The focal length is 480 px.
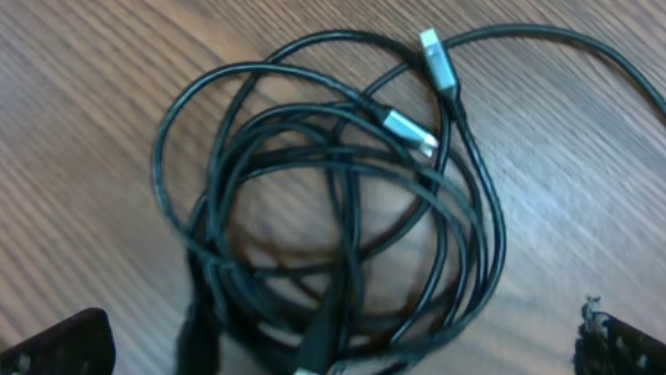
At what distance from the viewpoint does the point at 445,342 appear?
21.4 cm

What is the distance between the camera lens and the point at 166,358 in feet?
0.79

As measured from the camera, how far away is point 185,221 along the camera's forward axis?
240mm

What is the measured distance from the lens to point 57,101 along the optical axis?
0.25 meters

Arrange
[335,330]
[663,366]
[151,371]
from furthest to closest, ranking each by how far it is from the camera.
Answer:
[151,371]
[335,330]
[663,366]

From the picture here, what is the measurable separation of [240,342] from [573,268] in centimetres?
16.0

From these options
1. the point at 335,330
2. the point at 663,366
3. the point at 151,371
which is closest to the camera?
the point at 663,366

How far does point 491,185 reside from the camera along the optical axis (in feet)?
0.71

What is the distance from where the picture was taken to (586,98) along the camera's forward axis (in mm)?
222

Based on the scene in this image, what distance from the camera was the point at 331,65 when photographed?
23.5 cm

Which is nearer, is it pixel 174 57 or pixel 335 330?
pixel 335 330

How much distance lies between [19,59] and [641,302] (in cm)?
33.4

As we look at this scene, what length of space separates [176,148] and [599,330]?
0.21m

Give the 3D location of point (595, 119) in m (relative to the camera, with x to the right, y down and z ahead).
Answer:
(0.125, -0.033, 0.221)

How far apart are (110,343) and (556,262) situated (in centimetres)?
19.4

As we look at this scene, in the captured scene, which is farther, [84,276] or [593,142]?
[84,276]

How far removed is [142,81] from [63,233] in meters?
0.09

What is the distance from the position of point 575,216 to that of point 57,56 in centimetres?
27.3

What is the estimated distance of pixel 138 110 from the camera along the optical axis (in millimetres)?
245

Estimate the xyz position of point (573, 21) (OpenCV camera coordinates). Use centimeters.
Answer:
(11.7, -8.1, 22.3)

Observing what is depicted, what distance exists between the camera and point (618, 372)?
0.08m

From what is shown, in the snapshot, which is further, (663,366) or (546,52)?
(546,52)

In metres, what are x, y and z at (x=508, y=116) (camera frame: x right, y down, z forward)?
(0.085, -0.034, 0.225)
